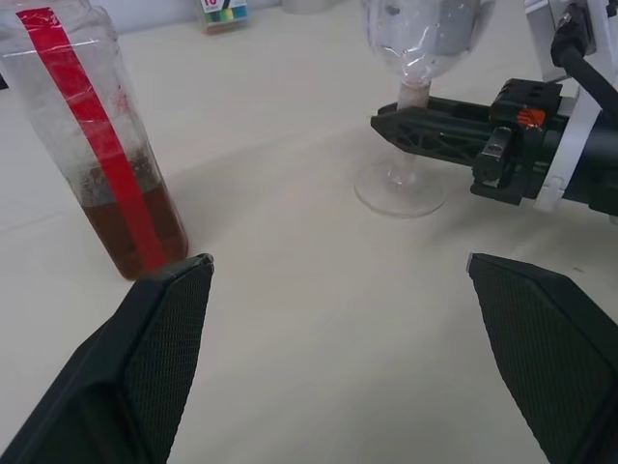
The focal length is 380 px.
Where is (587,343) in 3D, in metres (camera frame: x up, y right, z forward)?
(-0.018, 0.046, 0.062)

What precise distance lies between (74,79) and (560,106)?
225 millimetres

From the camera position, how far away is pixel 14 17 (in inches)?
5.69

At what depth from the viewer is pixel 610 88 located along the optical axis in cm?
14.5

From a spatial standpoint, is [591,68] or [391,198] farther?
[391,198]

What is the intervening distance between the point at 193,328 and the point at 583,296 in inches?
3.15

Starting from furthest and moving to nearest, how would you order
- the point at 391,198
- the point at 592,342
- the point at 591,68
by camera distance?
the point at 391,198 > the point at 591,68 > the point at 592,342

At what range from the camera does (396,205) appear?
0.278 meters

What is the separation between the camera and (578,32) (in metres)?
0.152

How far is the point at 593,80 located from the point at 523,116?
0.038 meters

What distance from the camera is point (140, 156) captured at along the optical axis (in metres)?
0.193

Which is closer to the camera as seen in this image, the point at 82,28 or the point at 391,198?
the point at 82,28

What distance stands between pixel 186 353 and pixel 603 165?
0.197 meters

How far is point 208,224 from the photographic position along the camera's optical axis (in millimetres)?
276

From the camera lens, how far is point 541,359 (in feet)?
0.236

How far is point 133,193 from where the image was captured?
0.199m

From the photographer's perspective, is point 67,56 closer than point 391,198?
Yes

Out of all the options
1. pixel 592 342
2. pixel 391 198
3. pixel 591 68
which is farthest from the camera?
pixel 391 198

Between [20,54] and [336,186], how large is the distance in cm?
21.0

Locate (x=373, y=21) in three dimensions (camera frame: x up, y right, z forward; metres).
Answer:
(0.109, 0.033, 0.194)

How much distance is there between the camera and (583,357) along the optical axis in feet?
0.204

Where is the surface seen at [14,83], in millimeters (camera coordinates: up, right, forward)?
(61, -120, 153)

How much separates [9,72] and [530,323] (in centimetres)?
19.9
